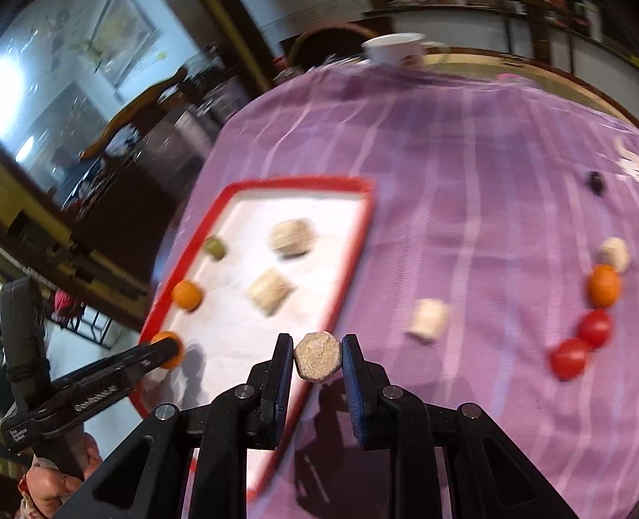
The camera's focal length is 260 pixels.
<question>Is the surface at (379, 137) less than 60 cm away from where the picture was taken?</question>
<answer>Yes</answer>
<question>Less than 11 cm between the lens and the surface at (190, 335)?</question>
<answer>No</answer>
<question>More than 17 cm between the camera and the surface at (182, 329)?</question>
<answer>Yes</answer>
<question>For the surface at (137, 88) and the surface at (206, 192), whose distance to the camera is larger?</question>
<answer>The surface at (137, 88)</answer>
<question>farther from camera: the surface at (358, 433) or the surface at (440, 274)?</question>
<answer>The surface at (440, 274)</answer>
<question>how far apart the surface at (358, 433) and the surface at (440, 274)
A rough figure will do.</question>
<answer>15 cm</answer>
